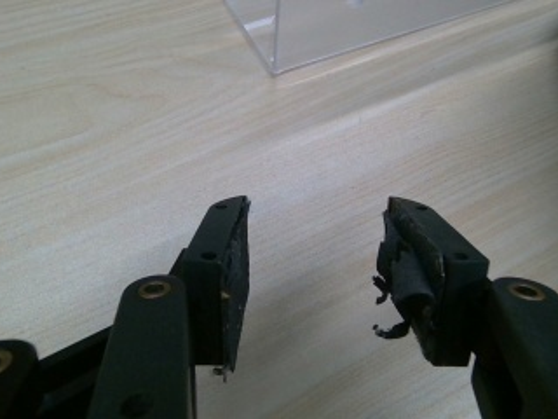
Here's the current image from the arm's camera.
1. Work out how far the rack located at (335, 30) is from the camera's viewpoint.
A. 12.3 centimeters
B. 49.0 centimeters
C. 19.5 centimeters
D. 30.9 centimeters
C
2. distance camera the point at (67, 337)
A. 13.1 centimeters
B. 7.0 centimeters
A
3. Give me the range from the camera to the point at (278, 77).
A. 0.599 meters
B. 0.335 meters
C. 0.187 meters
C
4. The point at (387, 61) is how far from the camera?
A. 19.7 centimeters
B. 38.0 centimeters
A
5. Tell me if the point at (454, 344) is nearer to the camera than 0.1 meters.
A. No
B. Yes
B
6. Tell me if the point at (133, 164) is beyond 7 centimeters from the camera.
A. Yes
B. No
A
